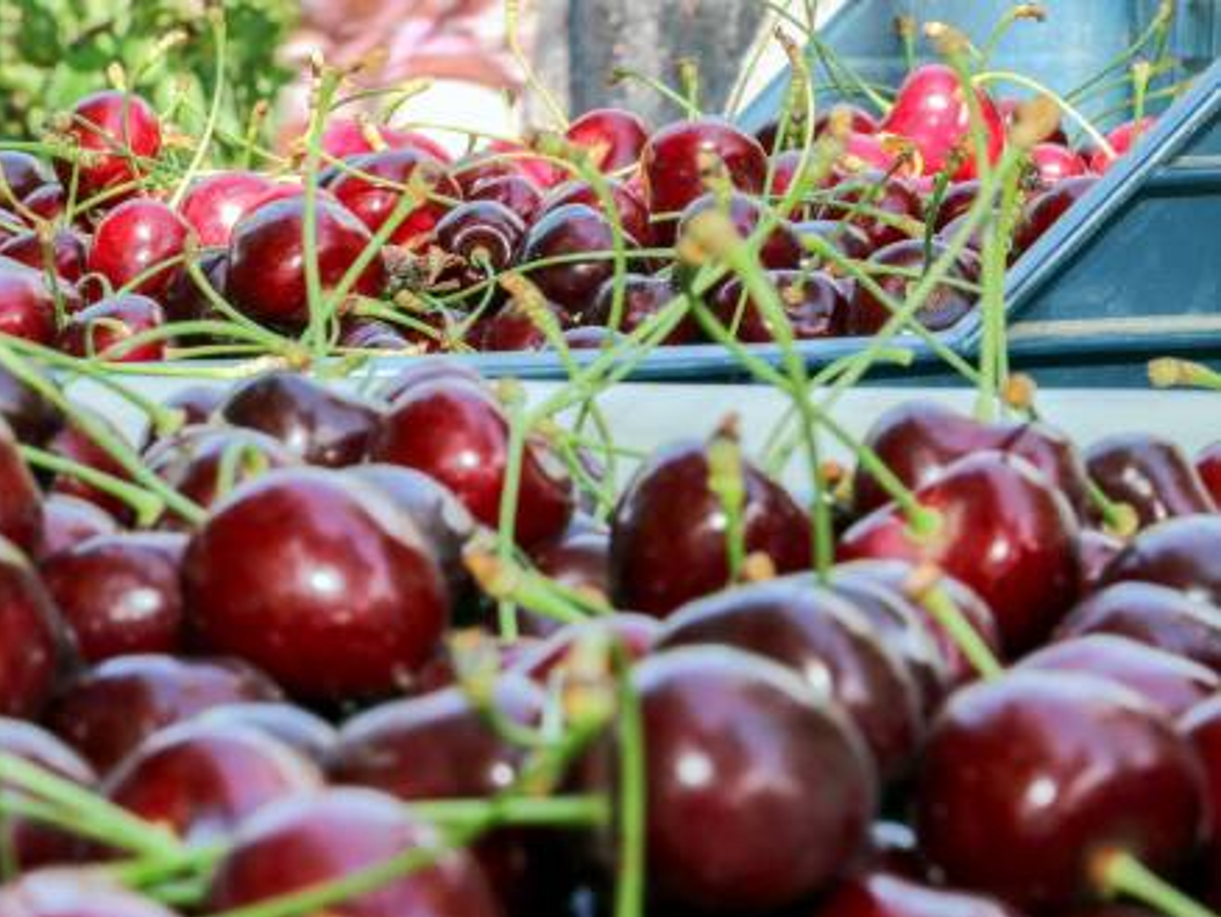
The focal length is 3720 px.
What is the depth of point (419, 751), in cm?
32.5
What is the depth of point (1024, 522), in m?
0.41
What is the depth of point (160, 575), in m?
0.39
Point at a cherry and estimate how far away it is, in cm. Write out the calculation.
Pixel: (1055, 787)
Edge pixels: (918, 792), (1202, 781)
Size in the image = sqrt((1202 - 918)**2 + (792 - 781)**2) = 284 px
Actual size ~ 2.5 cm
Depth = focal length * actual size / size in the image = 3720 * 2.5 / 284 = 32.7 cm
